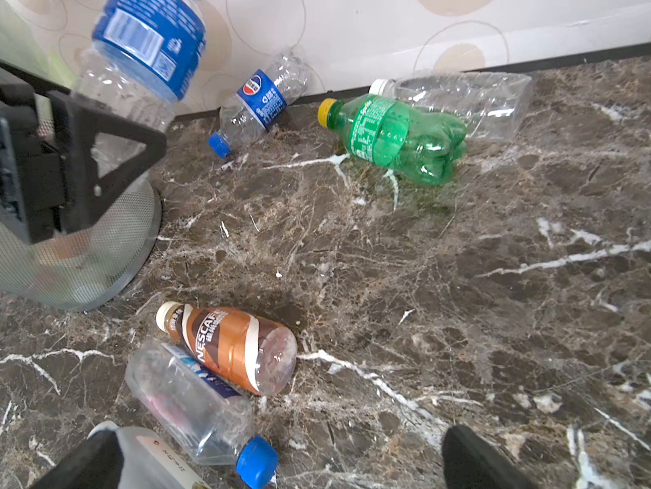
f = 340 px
If the arm must approach the green bottle near [406, 140] from the side without crossing over the brown Nescafe bottle near [244, 346] in the image, should it come from the left or right? -> right
If the arm must grab whichever item is horizontally nearer the left edge of the image, which does it take, the green bottle near [406, 140] or the brown Nescafe bottle near [244, 346]? -> the brown Nescafe bottle
